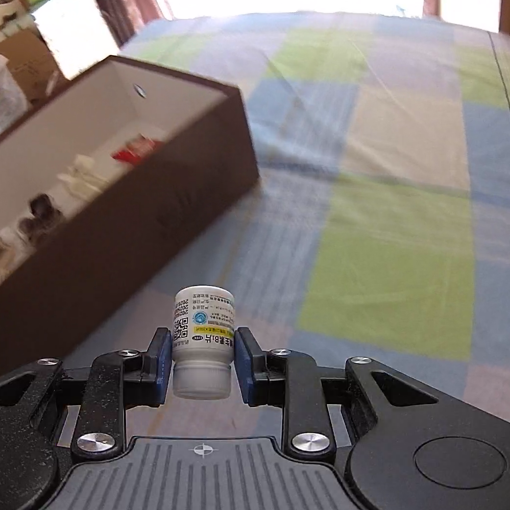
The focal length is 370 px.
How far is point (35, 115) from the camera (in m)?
0.413
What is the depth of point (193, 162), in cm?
30.5
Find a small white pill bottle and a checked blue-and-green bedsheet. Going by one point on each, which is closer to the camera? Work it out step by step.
Small white pill bottle: pixel (202, 341), depth ≈ 13.0 cm
Checked blue-and-green bedsheet: pixel (390, 223), depth ≈ 31.3 cm
Depths: 13.0 < 31.3
Closer: small white pill bottle
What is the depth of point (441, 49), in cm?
43.9
